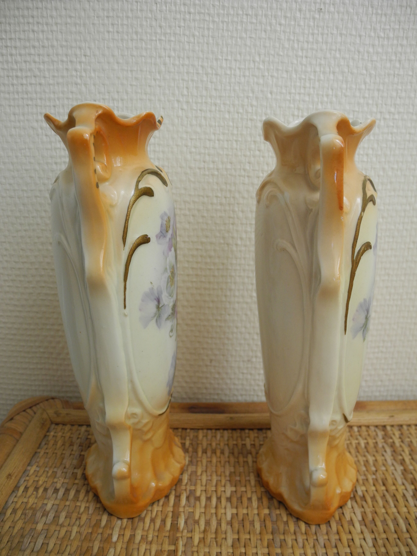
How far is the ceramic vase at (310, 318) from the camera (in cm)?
30.4
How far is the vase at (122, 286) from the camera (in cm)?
30.6
